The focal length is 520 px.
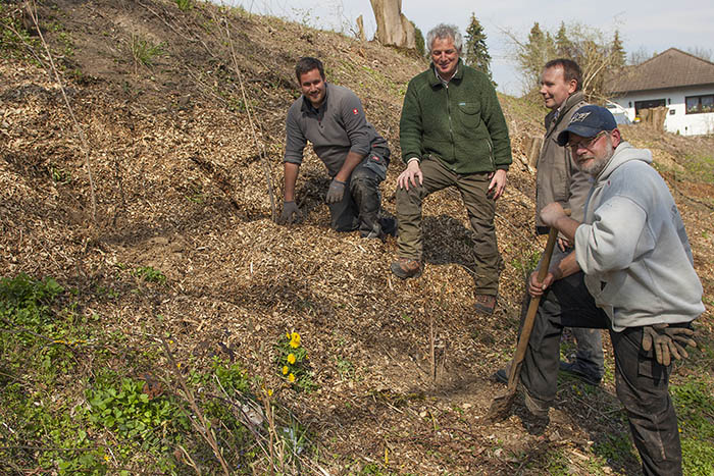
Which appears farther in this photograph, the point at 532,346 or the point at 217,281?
the point at 217,281

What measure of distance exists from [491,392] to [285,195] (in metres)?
2.57

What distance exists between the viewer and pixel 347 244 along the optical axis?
4.90 meters

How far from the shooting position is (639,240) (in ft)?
7.41

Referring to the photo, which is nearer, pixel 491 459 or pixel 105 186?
pixel 491 459

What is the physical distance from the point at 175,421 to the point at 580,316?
2.31 metres

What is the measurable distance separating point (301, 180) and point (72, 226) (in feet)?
7.44

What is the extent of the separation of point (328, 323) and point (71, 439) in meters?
1.82

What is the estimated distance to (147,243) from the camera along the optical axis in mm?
4441

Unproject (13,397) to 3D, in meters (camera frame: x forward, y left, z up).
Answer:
(2.95, 1.93, -0.90)

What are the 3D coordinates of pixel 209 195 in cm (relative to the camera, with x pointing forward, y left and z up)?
(507, 143, 41)

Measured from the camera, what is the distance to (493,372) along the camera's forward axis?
4.00 meters

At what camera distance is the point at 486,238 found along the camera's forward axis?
4586mm

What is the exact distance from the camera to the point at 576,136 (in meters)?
2.57

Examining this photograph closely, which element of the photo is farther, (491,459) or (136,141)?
(136,141)

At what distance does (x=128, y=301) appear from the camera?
12.4 ft

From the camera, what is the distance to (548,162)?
3877mm

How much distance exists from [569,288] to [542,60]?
1830 cm

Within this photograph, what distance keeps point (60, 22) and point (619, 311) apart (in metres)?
6.46

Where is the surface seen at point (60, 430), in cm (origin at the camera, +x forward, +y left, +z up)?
(286, 162, -105)

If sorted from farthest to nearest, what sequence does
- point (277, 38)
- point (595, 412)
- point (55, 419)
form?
point (277, 38) > point (595, 412) > point (55, 419)

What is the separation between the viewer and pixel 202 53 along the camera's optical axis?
665 cm

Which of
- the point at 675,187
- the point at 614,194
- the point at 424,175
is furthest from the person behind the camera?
the point at 675,187
